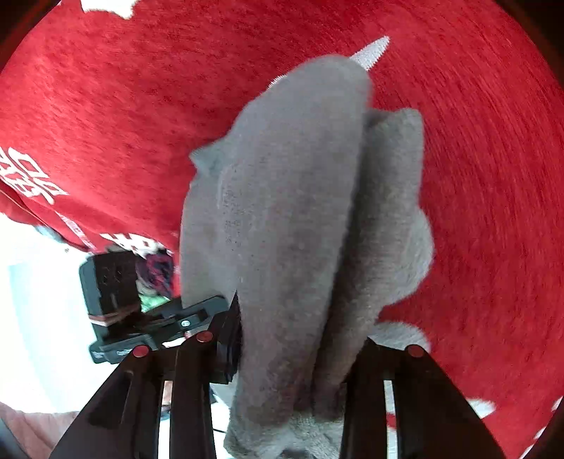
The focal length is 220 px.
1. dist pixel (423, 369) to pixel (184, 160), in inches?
10.6in
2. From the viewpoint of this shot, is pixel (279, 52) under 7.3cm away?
No
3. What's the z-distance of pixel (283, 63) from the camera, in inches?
5.0in
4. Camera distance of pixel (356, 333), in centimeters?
7.2cm
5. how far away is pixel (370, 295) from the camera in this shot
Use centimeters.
7.2cm
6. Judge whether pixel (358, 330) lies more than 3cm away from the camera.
Yes
